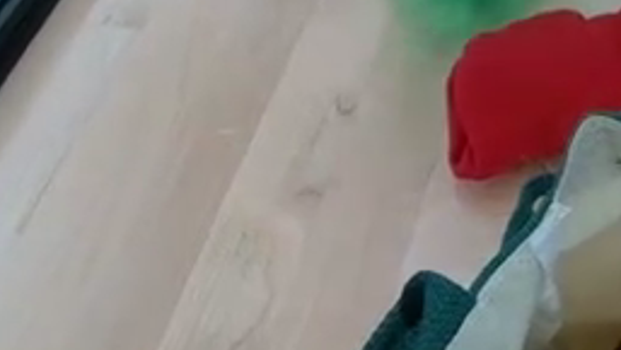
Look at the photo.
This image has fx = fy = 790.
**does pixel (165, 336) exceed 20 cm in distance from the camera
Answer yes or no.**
yes

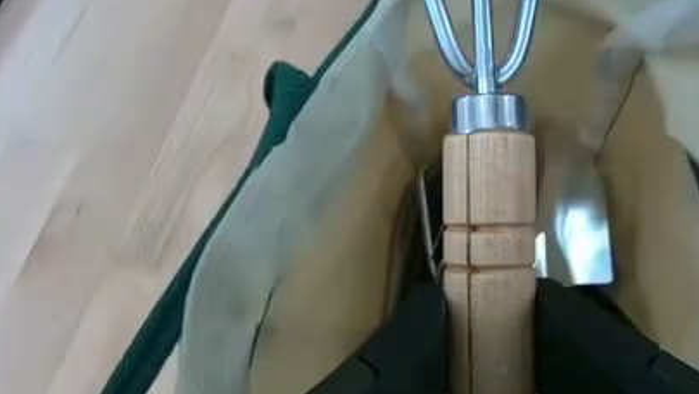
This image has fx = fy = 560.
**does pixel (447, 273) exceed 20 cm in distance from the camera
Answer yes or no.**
no

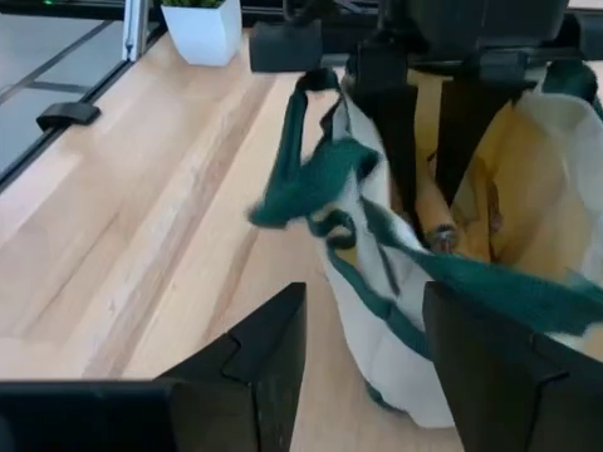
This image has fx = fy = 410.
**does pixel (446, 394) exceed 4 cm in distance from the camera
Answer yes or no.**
yes

